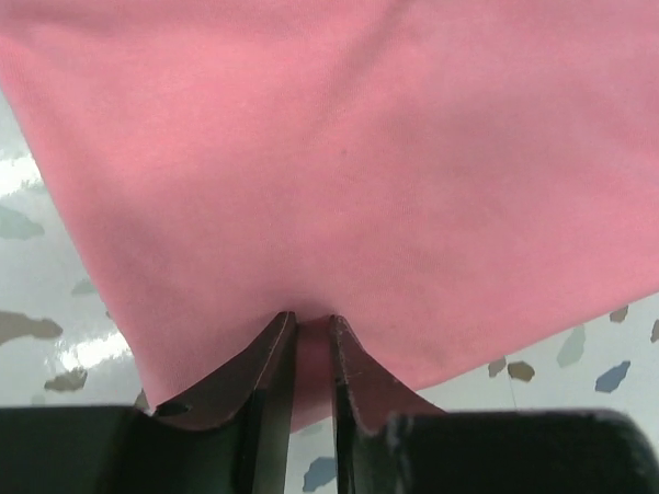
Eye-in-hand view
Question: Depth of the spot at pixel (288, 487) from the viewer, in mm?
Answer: 165

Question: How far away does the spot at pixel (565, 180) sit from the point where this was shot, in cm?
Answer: 15.7

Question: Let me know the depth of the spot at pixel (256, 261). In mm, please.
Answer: 144

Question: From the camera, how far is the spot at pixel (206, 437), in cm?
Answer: 4.1

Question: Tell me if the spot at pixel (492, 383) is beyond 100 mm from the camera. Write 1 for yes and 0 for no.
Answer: 1

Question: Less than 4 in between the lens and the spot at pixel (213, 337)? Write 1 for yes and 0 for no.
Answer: 0

